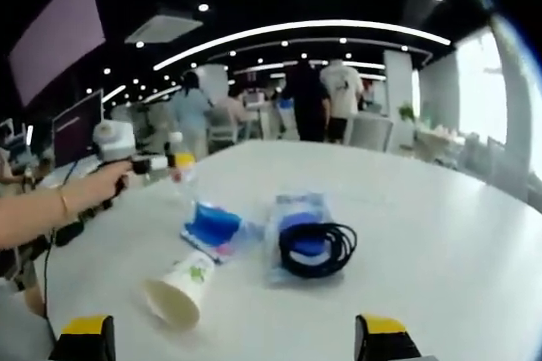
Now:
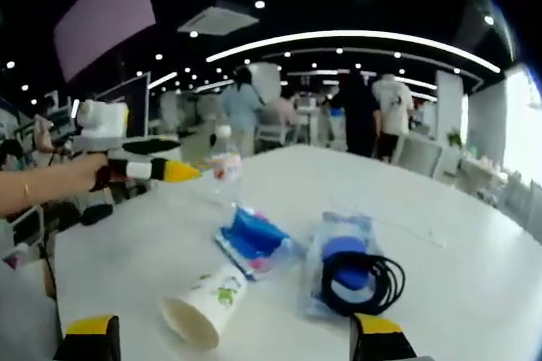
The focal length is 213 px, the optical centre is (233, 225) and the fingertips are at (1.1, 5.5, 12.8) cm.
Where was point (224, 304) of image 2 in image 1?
[197, 281]
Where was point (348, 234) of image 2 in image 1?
[301, 211]
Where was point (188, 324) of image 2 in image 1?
[169, 305]
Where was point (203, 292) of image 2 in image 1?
[177, 273]
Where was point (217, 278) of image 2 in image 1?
[188, 261]
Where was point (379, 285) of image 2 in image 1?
[334, 248]
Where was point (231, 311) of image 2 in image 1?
[204, 287]
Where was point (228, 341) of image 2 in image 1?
[206, 317]
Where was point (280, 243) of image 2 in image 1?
[239, 226]
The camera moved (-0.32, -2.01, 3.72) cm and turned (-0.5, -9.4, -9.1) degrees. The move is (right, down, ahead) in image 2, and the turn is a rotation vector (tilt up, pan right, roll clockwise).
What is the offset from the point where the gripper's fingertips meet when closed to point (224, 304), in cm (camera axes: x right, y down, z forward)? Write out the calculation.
Match in image 1: (197, 281)
Lens distortion: too large to triangulate
Depth by eye ≈ 18.8 cm
Right of the camera ≈ -0.8 cm
Down from the camera ≈ 7.4 cm
Offset = (right, down, depth) − fingertips = (-0.8, 7.4, 18.8) − (1.1, 5.5, 12.8) = (-1.9, 1.9, 6.0) cm
Between the fingers? no
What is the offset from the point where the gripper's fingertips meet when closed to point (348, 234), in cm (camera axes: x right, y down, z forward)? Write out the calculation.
Match in image 1: (301, 211)
Lens distortion: too large to triangulate
Depth by eye ≈ 32.1 cm
Right of the camera ≈ 19.5 cm
Down from the camera ≈ 1.5 cm
Offset = (right, down, depth) − fingertips = (19.5, 1.5, 32.1) − (1.1, 5.5, 12.8) = (18.4, -4.0, 19.3) cm
Between the fingers? no
